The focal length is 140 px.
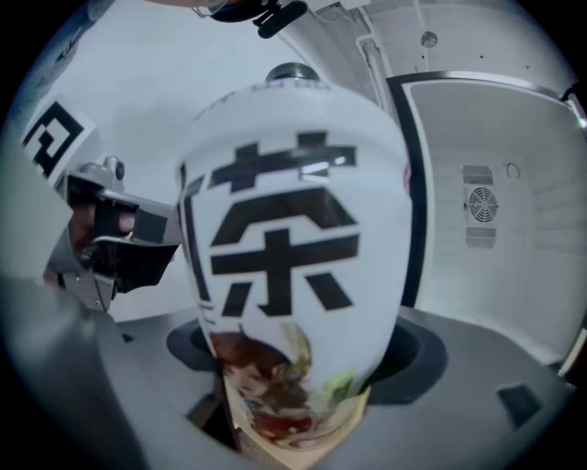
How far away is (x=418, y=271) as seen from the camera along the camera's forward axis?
0.130 m

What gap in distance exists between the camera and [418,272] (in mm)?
130

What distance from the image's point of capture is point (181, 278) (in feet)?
0.840

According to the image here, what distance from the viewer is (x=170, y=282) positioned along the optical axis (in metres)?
0.236

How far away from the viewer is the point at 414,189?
132mm

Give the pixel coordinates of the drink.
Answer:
[293,257]

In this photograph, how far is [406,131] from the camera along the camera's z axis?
0.128 m

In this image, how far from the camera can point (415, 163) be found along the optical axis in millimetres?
127
